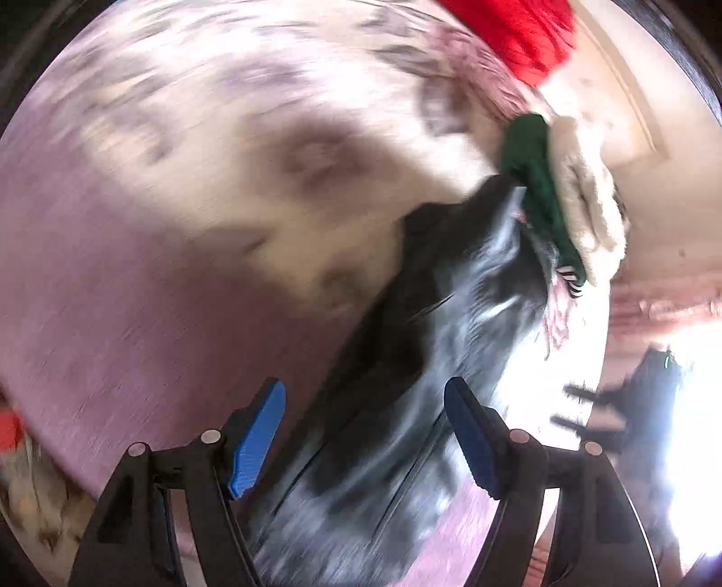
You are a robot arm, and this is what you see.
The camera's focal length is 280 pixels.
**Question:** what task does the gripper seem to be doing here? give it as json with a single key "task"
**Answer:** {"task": "handling or folding clothes on a bed"}

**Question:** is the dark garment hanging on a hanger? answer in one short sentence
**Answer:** no, it's lying on the bed.

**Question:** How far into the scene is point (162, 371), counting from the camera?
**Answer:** Around 16.0 centimeters.

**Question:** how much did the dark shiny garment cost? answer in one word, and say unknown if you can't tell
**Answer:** unknown

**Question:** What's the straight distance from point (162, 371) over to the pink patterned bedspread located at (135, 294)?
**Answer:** Around 5.9 centimeters.

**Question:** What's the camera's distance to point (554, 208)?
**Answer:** Around 33.4 centimeters.

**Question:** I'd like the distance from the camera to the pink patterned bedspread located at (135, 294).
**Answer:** Around 15.1 centimeters.

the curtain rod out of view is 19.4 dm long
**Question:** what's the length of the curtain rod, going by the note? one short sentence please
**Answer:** the curtain rod is 19.4 dm long.

